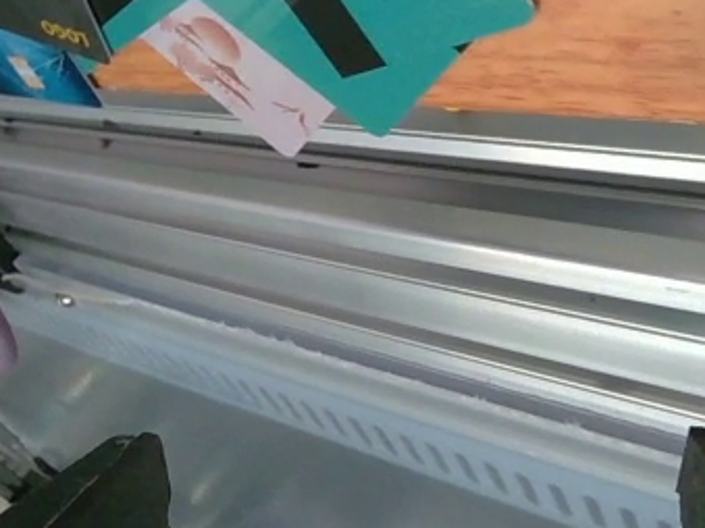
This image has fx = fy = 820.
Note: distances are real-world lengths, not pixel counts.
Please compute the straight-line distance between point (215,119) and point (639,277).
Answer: 116 millimeters
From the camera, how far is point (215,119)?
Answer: 215 millimeters
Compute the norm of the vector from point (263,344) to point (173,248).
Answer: 44 millimeters
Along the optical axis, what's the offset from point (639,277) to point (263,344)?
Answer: 125 millimeters
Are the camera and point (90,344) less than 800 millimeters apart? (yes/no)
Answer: Yes
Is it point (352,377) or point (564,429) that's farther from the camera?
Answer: Point (352,377)
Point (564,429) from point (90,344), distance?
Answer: 263 millimeters
